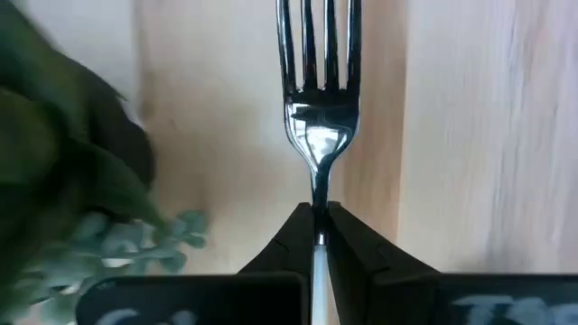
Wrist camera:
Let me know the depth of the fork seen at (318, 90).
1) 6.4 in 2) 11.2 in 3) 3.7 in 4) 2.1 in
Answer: 3
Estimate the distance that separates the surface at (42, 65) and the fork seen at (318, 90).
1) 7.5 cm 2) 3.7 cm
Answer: 1
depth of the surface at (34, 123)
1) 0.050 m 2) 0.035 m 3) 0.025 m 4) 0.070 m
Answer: 4
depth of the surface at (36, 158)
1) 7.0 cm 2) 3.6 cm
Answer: 1
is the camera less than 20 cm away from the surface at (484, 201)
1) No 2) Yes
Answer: 2
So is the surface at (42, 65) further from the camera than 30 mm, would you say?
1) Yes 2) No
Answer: 1
